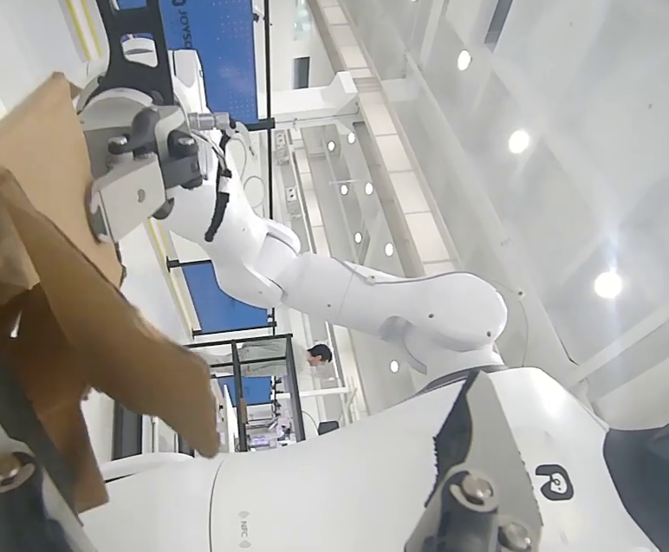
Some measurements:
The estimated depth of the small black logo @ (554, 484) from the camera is 37.3 cm.
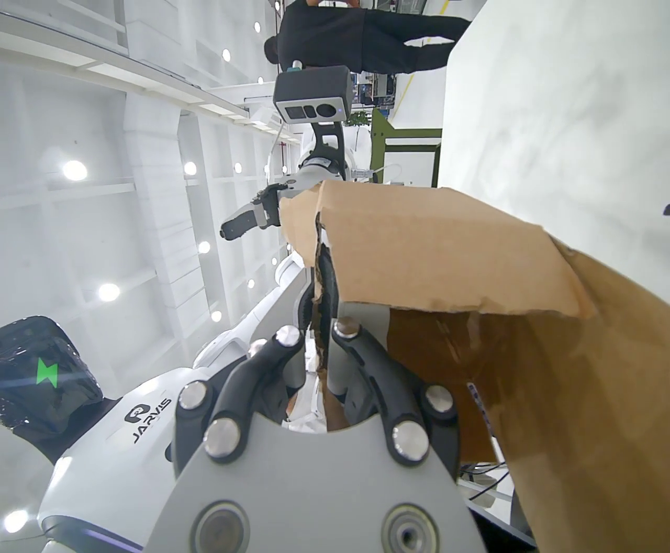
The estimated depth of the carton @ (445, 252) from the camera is 7.3 cm.
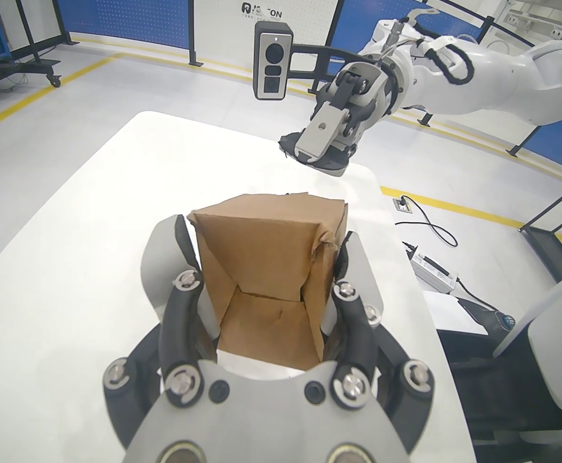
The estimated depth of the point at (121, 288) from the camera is 24.8 cm.
